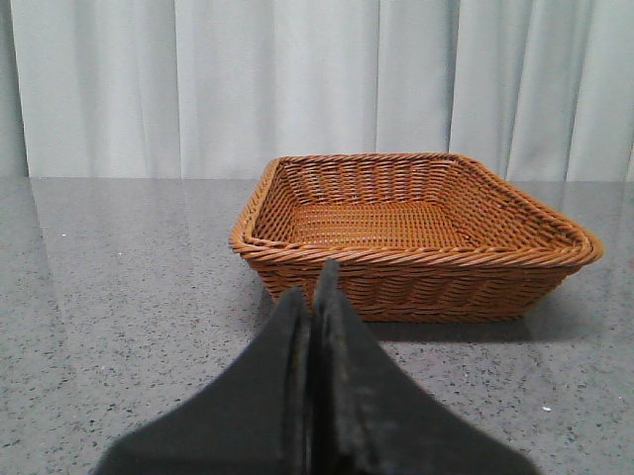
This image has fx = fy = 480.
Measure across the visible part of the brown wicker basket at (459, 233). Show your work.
Actual size ≈ 23.9 cm
Opposite edges: (230, 237), (593, 237)
Size in the image = 593 - 230 = 363 px
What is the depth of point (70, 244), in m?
0.510
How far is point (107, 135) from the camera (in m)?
0.788
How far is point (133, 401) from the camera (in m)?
0.266
